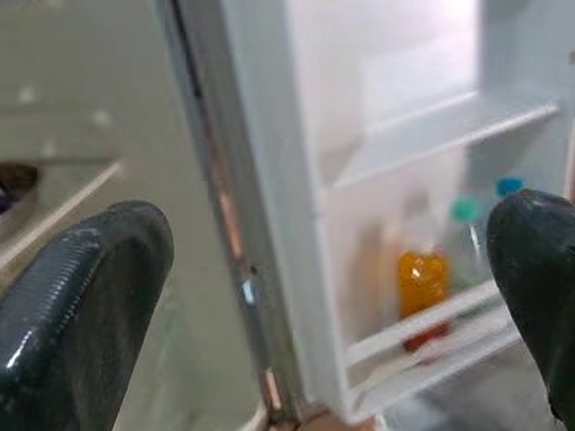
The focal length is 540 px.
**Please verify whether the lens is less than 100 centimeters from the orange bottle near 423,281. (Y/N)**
Y

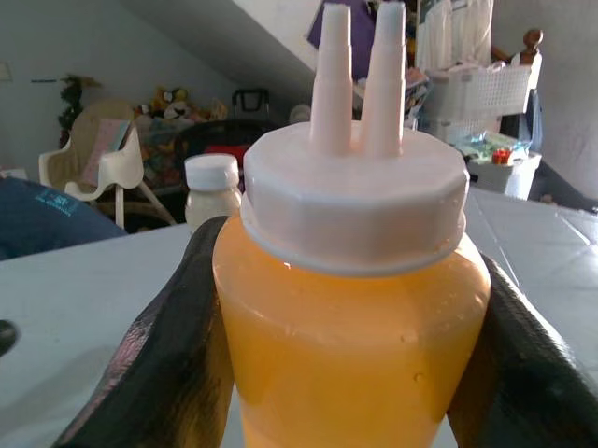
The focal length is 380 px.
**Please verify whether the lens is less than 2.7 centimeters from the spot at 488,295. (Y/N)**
N

